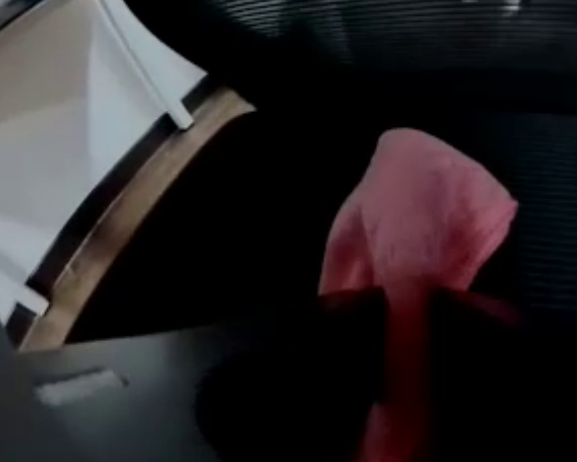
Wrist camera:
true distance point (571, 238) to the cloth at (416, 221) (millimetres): 86
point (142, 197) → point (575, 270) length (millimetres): 1310
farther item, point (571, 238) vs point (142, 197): point (142, 197)
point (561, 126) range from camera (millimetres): 129
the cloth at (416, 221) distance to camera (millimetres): 109
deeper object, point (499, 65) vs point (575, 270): point (499, 65)
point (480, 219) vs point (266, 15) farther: point (266, 15)
